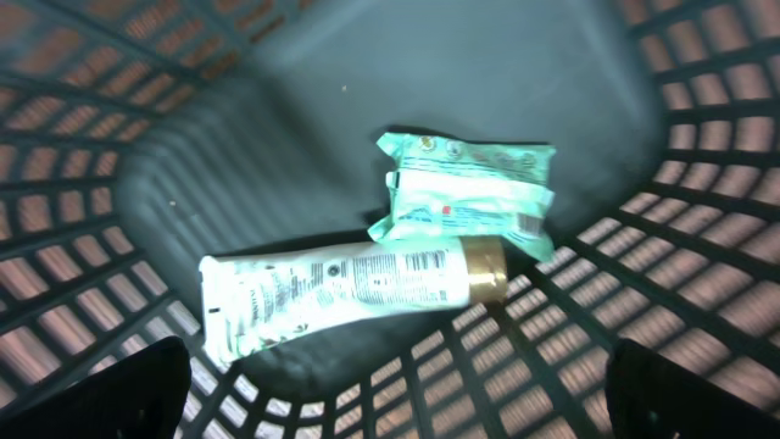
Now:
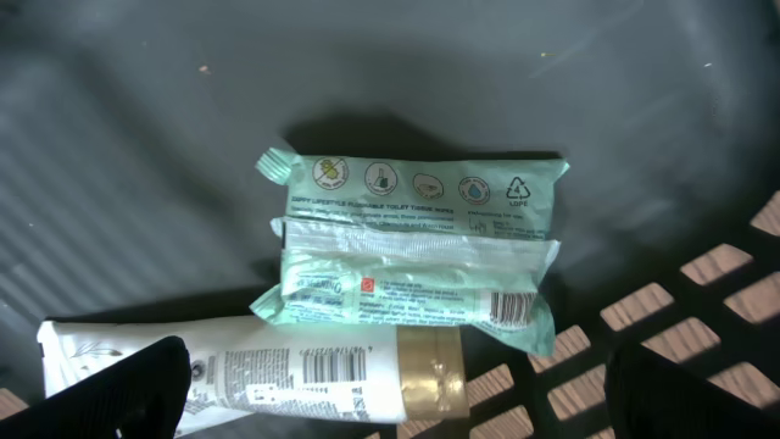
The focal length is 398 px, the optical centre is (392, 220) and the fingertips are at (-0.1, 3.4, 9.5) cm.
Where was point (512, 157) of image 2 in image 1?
[522, 143]
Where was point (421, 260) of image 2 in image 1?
[477, 194]
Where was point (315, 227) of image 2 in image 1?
[417, 174]
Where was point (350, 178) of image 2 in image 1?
[437, 147]
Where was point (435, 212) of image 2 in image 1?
[485, 167]
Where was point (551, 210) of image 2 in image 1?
[547, 171]
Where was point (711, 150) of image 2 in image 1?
[631, 144]
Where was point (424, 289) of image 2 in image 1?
[480, 211]
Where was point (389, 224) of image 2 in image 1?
[460, 173]
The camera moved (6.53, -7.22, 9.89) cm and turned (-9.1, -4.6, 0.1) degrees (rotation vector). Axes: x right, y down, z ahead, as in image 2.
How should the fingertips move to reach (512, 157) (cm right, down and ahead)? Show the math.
Same point in image 1: (522, 143)
Lens distortion: small
Without the rotation = (522, 143) rotated by (9.1, 4.6, -0.1) degrees = (565, 71)
Shift in y = 71 - 157 = -86 px
Pixels from centre = 71 - 220 = -149 px
Depth = (focal length * move down - pixels from centre * move ahead) / shift = (398 * (-7.22) - (-149) * 9.89) / (-86) = (-2873.56 - (-1473.61)) / (-86) = -1399.95 / (-86) = 16.3 cm
Right of the camera = (x - centre x) * depth / focal length = (512 - 392) * 16.3 / 398 = 4.9 cm
Down from the camera = (y - centre y) * depth / focal length = (157 - 220) * 16.3 / 398 = -2.6 cm
From the fingertips = (right, down, depth) - fingertips = (4.9, -2.6, 16.3) - (-0.1, 3.4, 9.5) = (5.0, -6.0, 6.8) cm
Between the fingers? no
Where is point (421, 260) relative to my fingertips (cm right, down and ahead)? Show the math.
Same point in image 1: (477, 194)
Lens distortion: small
Without the rotation = (477, 194) rotated by (9.1, 4.6, -0.1) degrees = (513, 128)
Shift in y = 128 - 260 = -132 px
Pixels from centre = 128 - 220 = -92 px
Depth = (focal length * move down - pixels from centre * move ahead) / shift = (398 * (-7.22) - (-92) * 9.89) / (-132) = (-2873.56 - (-909.88)) / (-132) = -1963.68 / (-132) = 14.9 cm
Right of the camera = (x - centre x) * depth / focal length = (421 - 392) * 14.9 / 398 = 1.1 cm
Down from the camera = (y - centre y) * depth / focal length = (260 - 220) * 14.9 / 398 = 1.5 cm
From the fingertips = (right, down, depth) - fingertips = (1.1, 1.5, 14.9) - (-0.1, 3.4, 9.5) = (1.2, -1.9, 5.4) cm
Between the fingers? no
